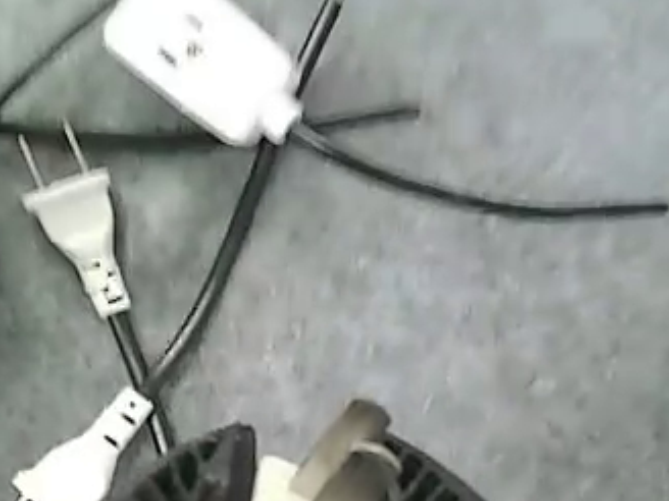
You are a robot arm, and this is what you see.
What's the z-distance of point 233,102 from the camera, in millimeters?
256 mm, roughly.
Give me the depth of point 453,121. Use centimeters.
Point 453,121 sits about 28.9 cm away.
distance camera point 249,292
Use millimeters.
The camera is 269 mm from point 249,292.
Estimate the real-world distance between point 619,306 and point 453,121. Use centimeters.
Looks like 7.8 cm.
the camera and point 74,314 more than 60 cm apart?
no
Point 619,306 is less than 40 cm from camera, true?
yes
